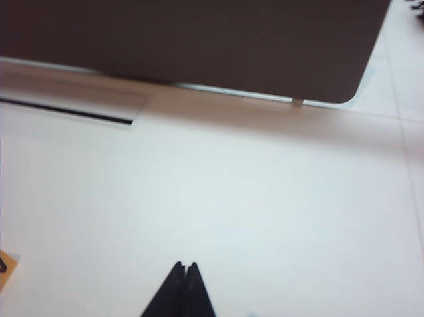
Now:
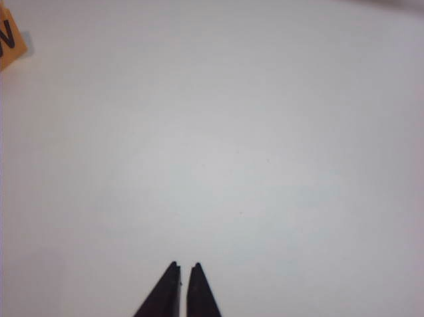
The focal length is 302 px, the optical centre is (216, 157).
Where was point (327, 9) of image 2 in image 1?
[269, 156]
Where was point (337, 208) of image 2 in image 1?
out of view
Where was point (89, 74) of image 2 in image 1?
[72, 284]
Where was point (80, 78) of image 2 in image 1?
[65, 291]
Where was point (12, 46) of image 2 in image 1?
[6, 271]
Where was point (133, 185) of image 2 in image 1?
out of view
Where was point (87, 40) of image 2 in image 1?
[67, 239]
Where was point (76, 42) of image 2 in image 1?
[59, 244]
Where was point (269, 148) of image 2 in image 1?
out of view
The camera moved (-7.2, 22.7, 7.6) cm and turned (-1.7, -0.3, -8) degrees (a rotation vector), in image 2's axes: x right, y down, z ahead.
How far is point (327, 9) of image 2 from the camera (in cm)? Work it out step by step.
In image 1: (269, 156)
Lens distortion: small
Without the rotation = (269, 156) rotated by (1.7, 0.3, 8) degrees = (271, 155)
Shift in y = 155 - 9 = 146 px
Pixels from centre = 155 - 157 = -2 px
Depth = (focal length * move down - pixels from centre * move ahead) / shift = (302 * 22.7 - (-2) * 7.6) / 146 = (6855.4 - (-15.2)) / 146 = 6870.6 / 146 = 47.1 cm
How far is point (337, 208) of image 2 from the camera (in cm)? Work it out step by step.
In image 1: out of view, so can't triangulate
Estimated depth ≈ 25.4 cm
